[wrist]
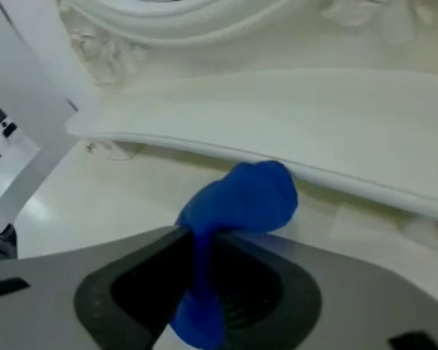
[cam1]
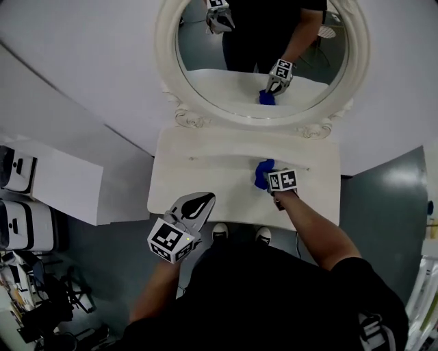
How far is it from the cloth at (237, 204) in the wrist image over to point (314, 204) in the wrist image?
12.2 centimetres.

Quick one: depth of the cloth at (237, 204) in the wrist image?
10.8 centimetres.

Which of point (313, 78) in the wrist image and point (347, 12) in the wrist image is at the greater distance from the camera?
Point (313, 78) in the wrist image.

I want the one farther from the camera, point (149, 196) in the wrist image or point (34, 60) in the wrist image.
Point (34, 60) in the wrist image.

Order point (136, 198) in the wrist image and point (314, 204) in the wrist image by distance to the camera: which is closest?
Point (314, 204) in the wrist image.

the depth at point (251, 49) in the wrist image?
17.5 centimetres.

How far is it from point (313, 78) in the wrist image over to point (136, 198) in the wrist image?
28.2 centimetres.

